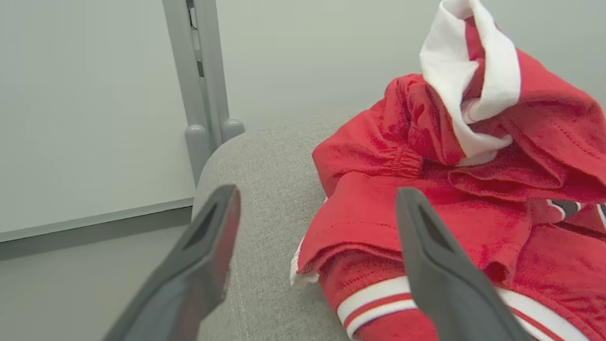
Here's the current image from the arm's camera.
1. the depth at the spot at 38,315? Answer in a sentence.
It's 657 mm away.
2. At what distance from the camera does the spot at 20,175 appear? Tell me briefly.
Roughly 674 mm from the viewpoint.
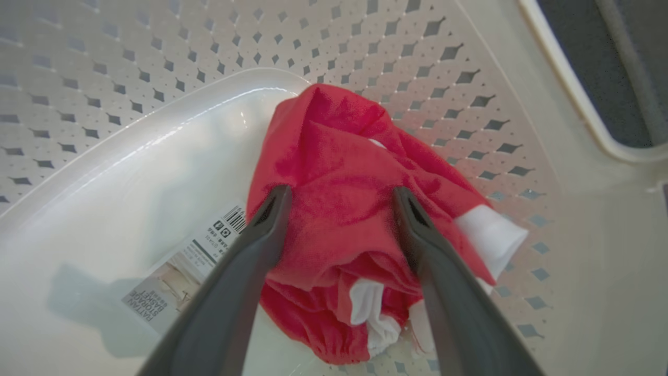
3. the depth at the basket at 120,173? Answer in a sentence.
It's 140 mm away.
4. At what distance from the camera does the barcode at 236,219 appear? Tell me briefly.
Roughly 168 mm from the viewpoint.
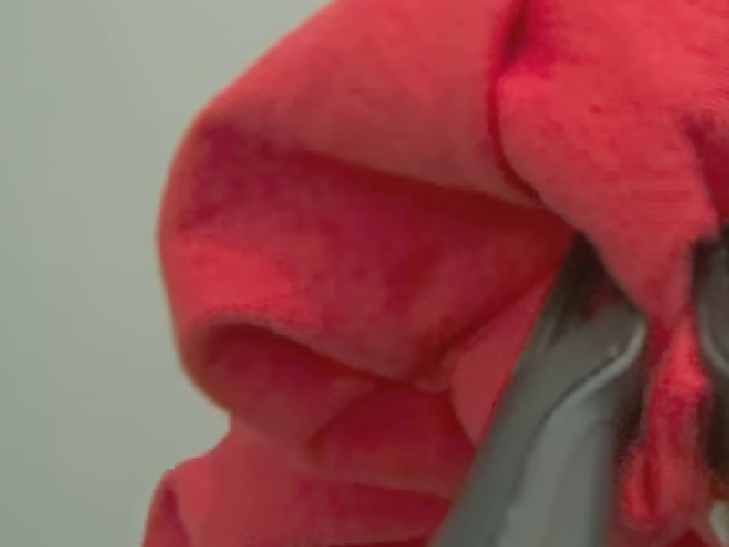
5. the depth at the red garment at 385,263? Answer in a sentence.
It's 98 mm away.
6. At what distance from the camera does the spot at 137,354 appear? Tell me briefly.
Roughly 789 mm from the viewpoint.
